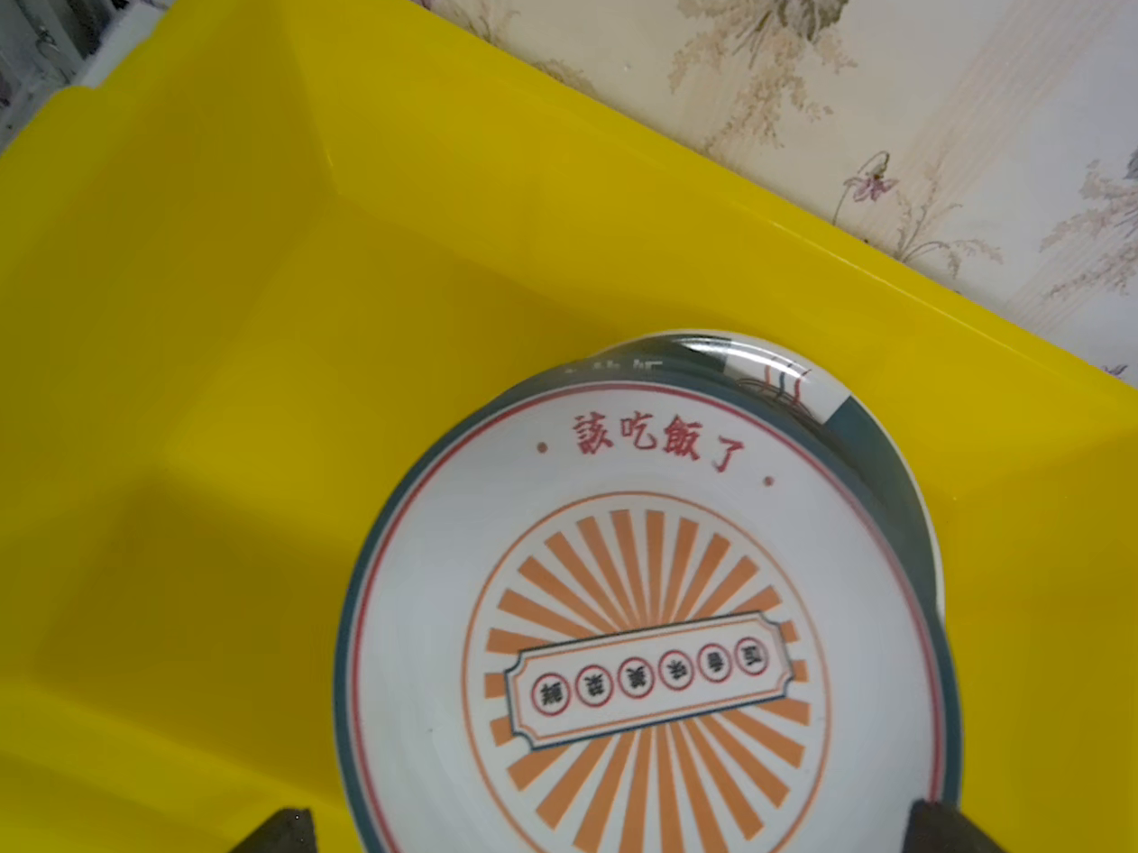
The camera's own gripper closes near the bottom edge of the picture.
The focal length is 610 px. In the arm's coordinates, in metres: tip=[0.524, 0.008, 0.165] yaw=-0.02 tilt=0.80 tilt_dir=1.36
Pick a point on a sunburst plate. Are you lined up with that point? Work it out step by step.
Sunburst plate: pixel (646, 683)
Spot straight below the gripper: (560, 792)
Error right in the image ≈ 0.025 m
Error up in the image ≈ 0.024 m
Image right, in the arm's axes = (cos(yaw), sin(yaw)) = (cos(-0.02), sin(-0.02)) = (1.000, -0.020)
Image up, in the arm's axes = (-sin(yaw), cos(yaw)) = (0.020, 1.000)
Move = error right × image right + error up × image up = 0.025 × (1.000, -0.020) + 0.024 × (0.020, 1.000) = (0.025, 0.024) m
Goal = tip + move = (0.524, 0.008) + (0.025, 0.024) = (0.549, 0.032) m
Distance to move = √(0.025² + 0.024²) = 0.035 m
Lined up (within 0.02 m)? 0.035 ≥ 0.02, so no
